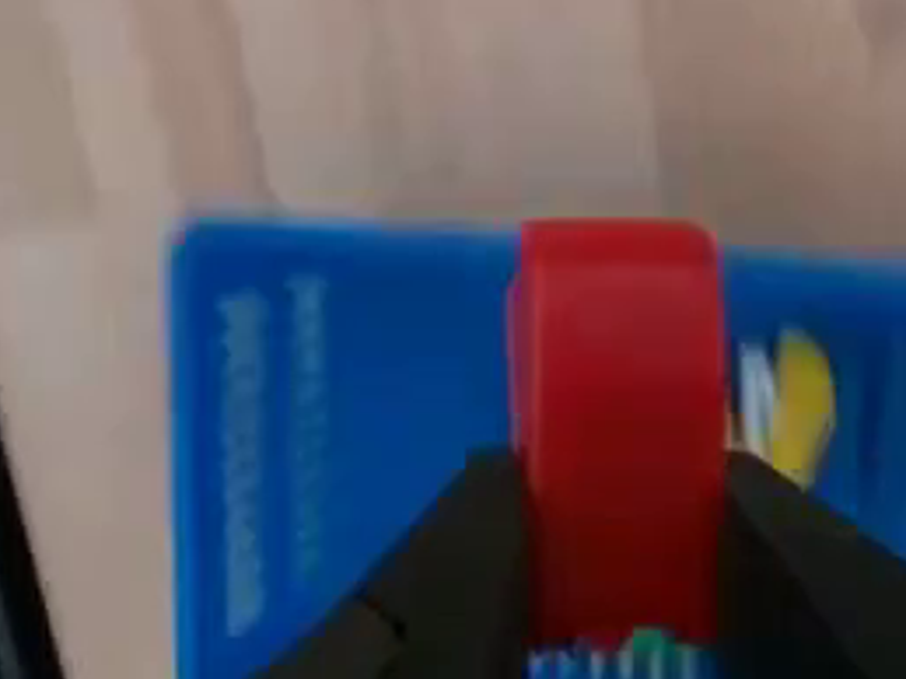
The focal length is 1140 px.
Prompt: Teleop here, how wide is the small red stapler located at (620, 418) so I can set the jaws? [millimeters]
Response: 17 millimeters

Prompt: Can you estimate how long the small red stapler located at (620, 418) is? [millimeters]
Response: 36 millimeters

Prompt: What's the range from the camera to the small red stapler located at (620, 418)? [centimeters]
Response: 9.5 centimeters

